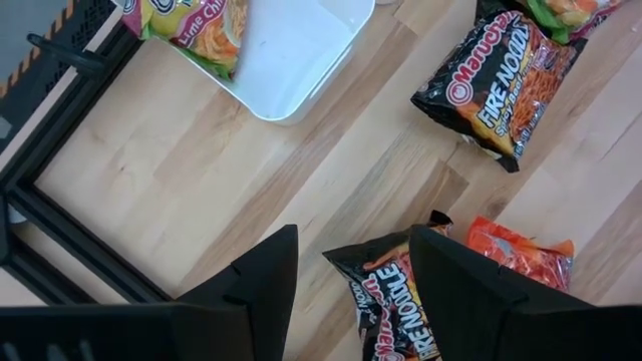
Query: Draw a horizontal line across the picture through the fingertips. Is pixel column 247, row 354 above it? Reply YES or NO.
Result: NO
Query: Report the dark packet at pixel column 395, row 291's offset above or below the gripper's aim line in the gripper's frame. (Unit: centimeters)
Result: 12.4 down
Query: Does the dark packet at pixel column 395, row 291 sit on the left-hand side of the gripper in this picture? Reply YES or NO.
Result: NO
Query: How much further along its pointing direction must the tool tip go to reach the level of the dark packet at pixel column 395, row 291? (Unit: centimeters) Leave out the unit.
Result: 13.2
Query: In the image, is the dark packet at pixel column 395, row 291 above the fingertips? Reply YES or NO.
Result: NO
